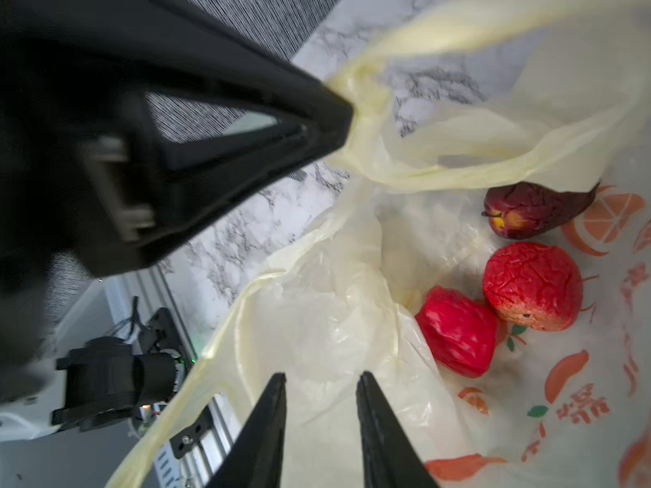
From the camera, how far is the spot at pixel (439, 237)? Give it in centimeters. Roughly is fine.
The depth is 32 centimeters.
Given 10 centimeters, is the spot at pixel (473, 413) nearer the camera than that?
No.
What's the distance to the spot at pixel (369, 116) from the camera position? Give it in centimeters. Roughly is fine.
The spot at pixel (369, 116) sits about 8 centimeters away.
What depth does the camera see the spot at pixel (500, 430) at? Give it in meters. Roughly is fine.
0.26 meters.
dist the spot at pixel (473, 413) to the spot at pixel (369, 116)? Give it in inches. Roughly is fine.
That's roughly 12 inches.
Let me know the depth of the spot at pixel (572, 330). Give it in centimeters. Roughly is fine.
About 26 centimeters from the camera.
